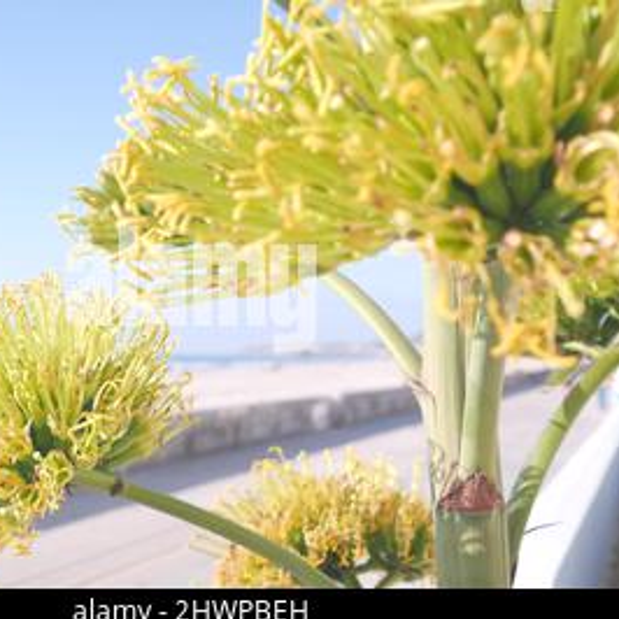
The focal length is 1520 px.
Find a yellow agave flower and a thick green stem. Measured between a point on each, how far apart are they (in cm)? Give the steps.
Yellow agave flower: at (15, 415), depth ≈ 113.1 cm
Thick green stem: at (468, 445), depth ≈ 108.9 cm
Gap across the image ≈ 33.1 cm
Depth gap = 113.1 - 108.9 = 4.2 cm
Total distance = √(gap across the image² + depth gap²) = √(33.1² + 4.2²) = 33.4 cm
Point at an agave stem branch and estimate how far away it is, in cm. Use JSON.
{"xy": [208, 524], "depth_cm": 111.5}
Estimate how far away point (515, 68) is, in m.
0.80
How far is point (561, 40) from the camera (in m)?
0.83
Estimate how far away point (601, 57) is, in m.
0.83
